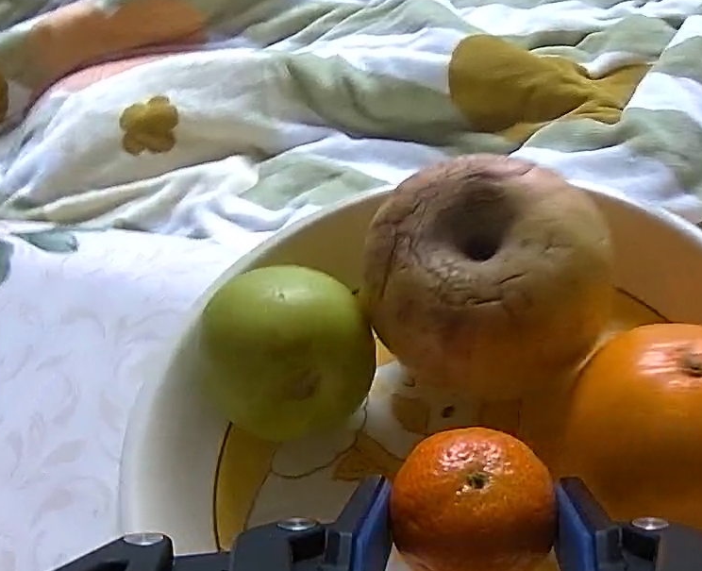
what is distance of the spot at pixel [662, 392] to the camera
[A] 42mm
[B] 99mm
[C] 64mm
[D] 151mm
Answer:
D
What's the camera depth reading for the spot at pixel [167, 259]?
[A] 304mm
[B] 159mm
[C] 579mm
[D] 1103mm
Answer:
A
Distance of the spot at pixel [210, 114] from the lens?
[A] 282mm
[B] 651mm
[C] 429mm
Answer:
B
